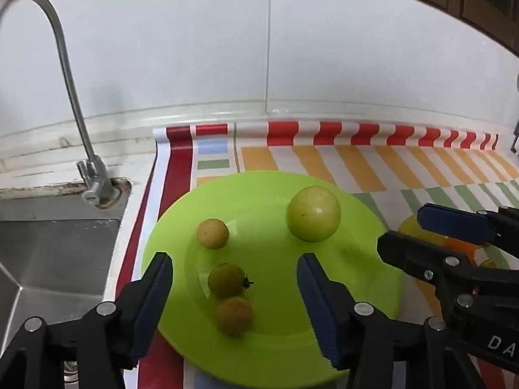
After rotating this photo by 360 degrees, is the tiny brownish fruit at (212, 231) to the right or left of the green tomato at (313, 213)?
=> Left
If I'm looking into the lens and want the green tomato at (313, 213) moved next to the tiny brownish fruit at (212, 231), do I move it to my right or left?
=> Right
